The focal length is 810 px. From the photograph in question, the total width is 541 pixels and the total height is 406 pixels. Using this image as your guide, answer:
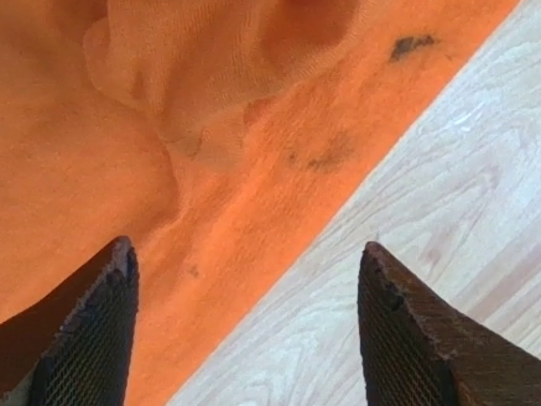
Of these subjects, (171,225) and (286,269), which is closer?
(171,225)

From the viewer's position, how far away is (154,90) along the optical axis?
16.6 centimetres

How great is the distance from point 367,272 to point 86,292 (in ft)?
0.152

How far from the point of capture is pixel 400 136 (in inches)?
8.39

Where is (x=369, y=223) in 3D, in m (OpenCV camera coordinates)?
(0.027, 0.005, 0.223)

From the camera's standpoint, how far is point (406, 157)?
21.7 centimetres

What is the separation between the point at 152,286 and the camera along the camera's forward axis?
197 millimetres

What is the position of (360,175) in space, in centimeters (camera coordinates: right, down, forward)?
(2.3, -0.7, 20.4)

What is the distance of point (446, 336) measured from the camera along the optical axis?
0.098 m

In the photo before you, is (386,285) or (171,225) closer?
(386,285)

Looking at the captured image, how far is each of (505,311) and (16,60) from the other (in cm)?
17.8

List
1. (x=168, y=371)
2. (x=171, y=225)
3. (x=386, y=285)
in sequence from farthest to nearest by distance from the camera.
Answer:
(x=168, y=371) → (x=171, y=225) → (x=386, y=285)

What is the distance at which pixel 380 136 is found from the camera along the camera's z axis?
0.201m

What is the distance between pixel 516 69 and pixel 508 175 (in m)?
0.033

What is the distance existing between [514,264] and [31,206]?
0.502 ft

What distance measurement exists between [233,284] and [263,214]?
21mm

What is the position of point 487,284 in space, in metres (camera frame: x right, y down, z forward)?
(0.067, 0.025, 0.255)

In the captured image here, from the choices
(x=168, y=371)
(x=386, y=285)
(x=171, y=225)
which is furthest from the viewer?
(x=168, y=371)

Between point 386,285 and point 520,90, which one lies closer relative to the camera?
point 386,285

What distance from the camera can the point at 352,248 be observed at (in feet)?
0.738

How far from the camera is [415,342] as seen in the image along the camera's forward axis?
0.315 feet

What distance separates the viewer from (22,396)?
0.255 ft

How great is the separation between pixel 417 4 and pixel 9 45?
0.094 m
